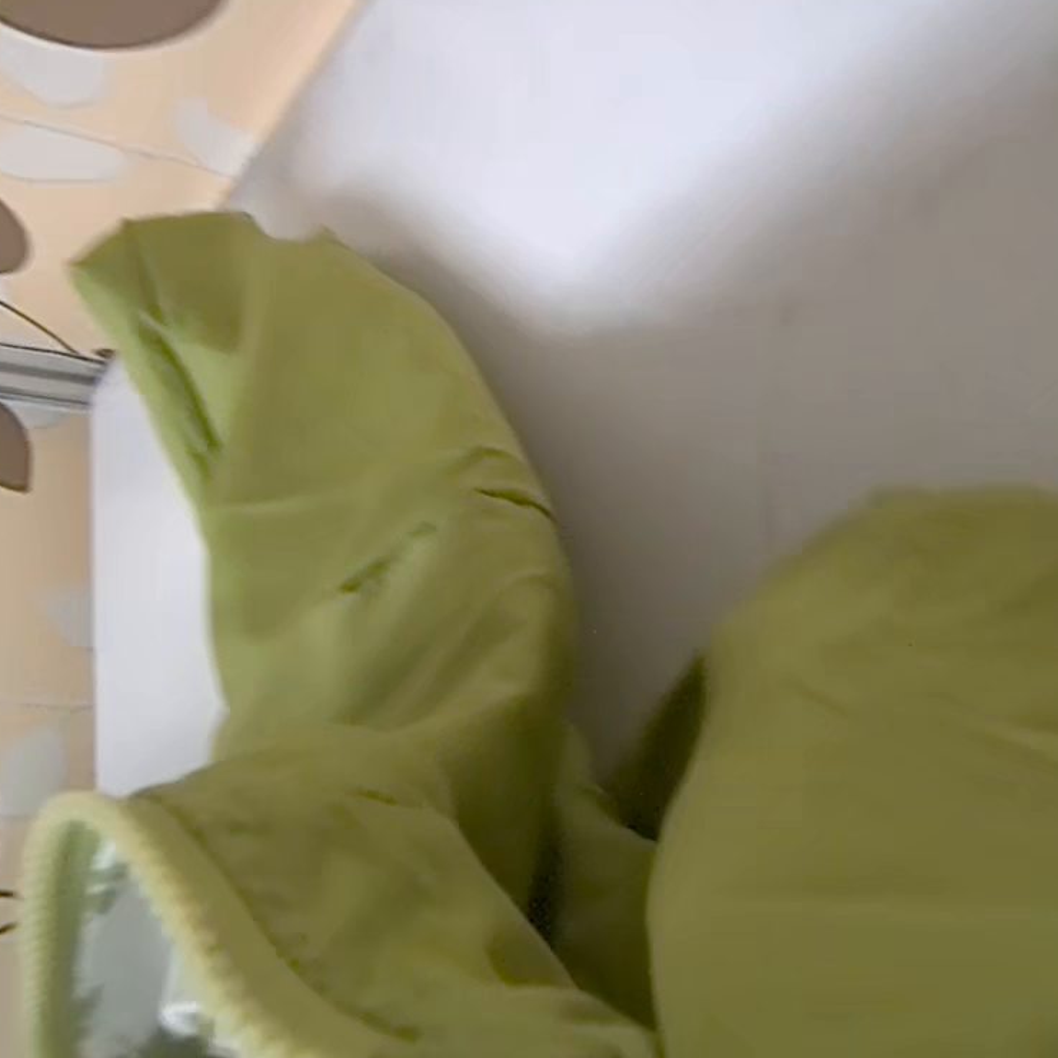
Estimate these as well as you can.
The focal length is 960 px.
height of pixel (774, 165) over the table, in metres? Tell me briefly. Its height is 0.000 m.
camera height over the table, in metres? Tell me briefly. It's 0.189 m up.
